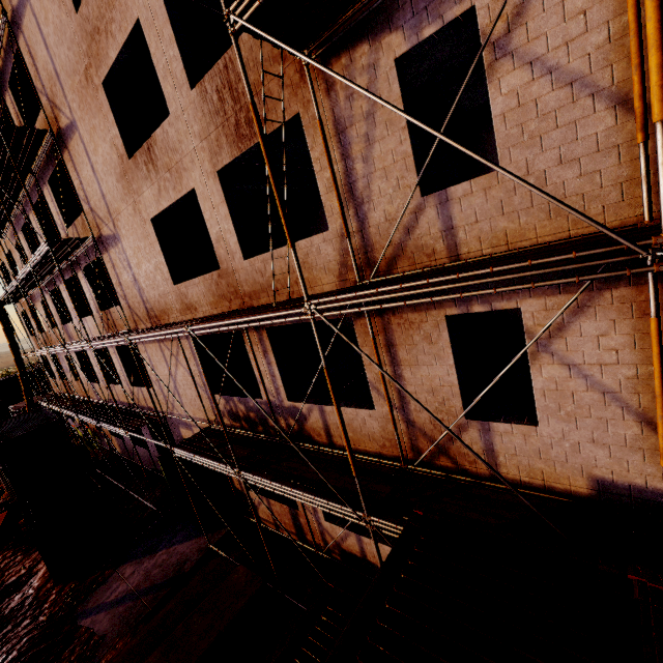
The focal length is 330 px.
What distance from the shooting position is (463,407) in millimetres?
6094

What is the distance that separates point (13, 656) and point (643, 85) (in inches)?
741

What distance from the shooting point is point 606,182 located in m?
3.99

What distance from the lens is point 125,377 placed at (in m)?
17.1

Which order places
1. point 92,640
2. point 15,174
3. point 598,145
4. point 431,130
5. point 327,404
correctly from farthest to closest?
point 15,174 > point 92,640 > point 327,404 > point 598,145 > point 431,130

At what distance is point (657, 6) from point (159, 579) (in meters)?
16.2

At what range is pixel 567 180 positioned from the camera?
421 cm

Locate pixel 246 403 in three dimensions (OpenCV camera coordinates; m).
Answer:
(-2.76, 2.32, 10.69)

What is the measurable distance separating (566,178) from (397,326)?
10.9ft

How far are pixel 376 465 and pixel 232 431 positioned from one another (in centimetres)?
592

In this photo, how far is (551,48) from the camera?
3.92 meters

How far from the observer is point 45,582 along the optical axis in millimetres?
12719

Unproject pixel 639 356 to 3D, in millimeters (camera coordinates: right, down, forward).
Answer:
(4020, 331, 4324)

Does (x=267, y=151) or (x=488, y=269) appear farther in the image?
(x=267, y=151)

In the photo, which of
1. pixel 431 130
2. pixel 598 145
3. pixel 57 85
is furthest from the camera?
pixel 57 85

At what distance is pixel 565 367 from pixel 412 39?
5216 mm

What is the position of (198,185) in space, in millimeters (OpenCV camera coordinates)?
(-3482, -3807, 8672)

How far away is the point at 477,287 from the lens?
17.3ft

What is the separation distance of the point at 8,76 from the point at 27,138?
415 centimetres

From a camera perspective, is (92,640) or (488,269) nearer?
(488,269)

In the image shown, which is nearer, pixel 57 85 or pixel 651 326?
pixel 651 326

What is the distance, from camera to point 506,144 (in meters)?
4.47

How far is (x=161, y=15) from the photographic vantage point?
7.55 m
